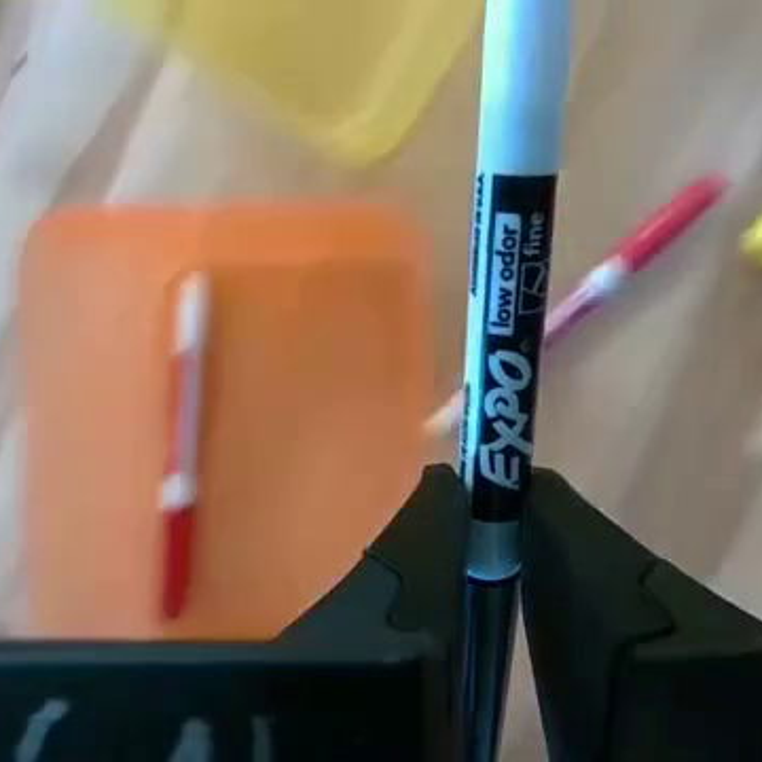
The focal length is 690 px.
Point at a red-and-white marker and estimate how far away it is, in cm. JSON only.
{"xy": [191, 295], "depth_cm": 26.4}
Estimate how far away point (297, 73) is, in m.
0.260
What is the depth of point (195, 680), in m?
0.034
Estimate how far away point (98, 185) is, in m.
0.271
